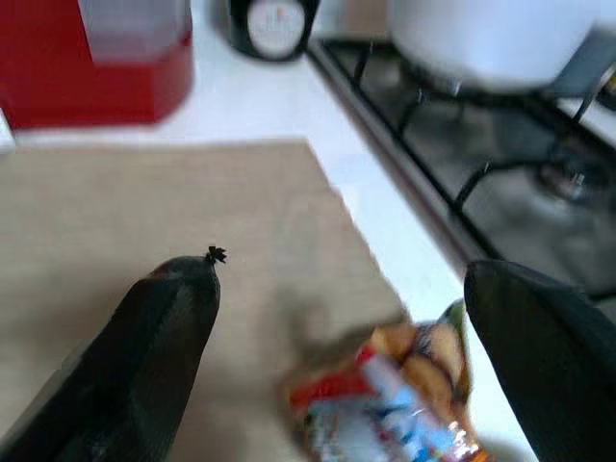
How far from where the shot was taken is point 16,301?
188 millimetres

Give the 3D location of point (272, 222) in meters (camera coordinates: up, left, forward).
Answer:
(0.006, 0.026, 0.255)

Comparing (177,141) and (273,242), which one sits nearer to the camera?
(273,242)

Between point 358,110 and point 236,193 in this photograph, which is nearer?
point 236,193

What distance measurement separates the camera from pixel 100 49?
0.768ft

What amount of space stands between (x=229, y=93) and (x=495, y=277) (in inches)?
12.61

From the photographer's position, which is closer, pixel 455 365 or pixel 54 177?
pixel 455 365

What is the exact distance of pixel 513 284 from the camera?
8.1 centimetres

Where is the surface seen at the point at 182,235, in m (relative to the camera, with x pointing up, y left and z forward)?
(-0.002, 0.078, 0.234)

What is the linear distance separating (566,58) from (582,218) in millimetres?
144

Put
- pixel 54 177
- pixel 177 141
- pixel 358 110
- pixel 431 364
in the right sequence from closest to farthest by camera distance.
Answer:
1. pixel 431 364
2. pixel 54 177
3. pixel 177 141
4. pixel 358 110

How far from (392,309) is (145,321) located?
184mm

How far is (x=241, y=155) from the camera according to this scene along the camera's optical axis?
29.6cm

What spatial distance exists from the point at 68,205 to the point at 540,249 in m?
0.310

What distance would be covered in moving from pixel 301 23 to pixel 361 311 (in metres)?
0.281

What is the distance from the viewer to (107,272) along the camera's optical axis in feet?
0.682

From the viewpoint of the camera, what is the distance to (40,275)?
199 mm

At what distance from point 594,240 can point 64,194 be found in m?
0.365

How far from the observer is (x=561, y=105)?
439 mm

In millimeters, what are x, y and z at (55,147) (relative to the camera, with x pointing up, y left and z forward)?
(56, 172, 260)

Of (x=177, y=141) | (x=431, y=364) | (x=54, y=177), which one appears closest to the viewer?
(x=431, y=364)

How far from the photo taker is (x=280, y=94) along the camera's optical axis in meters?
0.370

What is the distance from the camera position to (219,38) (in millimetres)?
412
